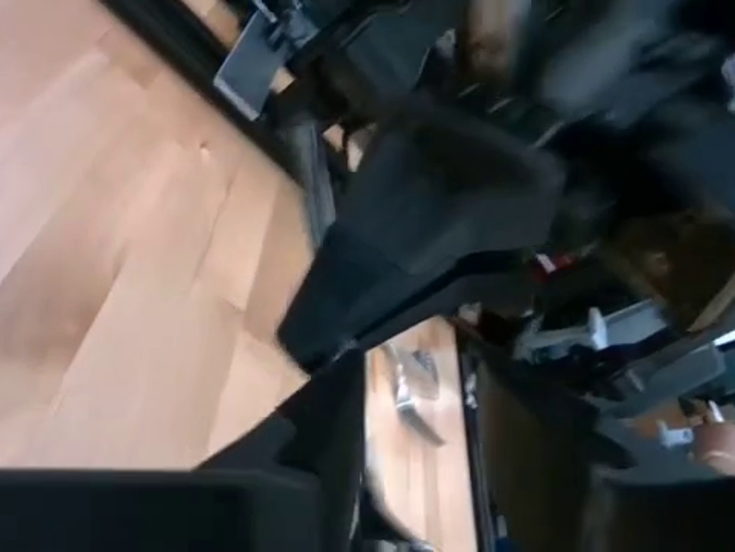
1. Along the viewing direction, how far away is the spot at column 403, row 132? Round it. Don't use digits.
fifteen centimetres
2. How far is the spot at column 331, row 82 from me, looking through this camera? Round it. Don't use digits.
forty-five centimetres
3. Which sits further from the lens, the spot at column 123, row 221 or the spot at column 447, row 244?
the spot at column 123, row 221
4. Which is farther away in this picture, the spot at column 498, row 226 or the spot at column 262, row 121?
the spot at column 262, row 121
